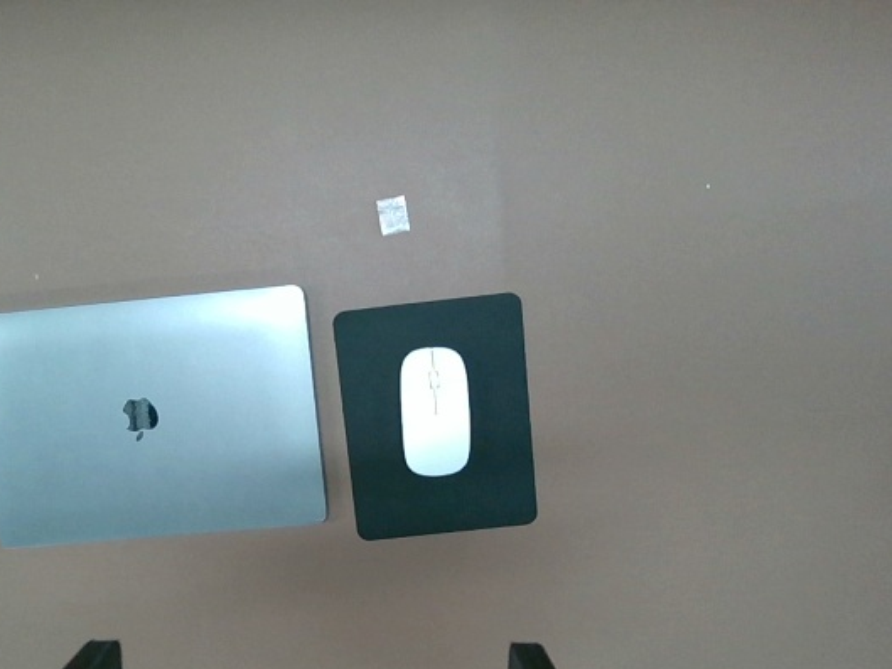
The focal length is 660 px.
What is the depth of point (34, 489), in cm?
58.2
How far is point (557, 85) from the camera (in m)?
0.531
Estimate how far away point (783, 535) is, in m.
0.582
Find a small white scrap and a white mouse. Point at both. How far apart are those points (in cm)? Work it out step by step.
Small white scrap: pixel (392, 209), depth ≈ 54.9 cm
White mouse: pixel (437, 445), depth ≈ 57.6 cm
Gap across the image ≈ 20.4 cm
Depth gap = 57.6 - 54.9 = 2.7 cm
Distance = √(gap across the image² + depth gap²) = √(20.4² + 2.7²) = 20.6 cm
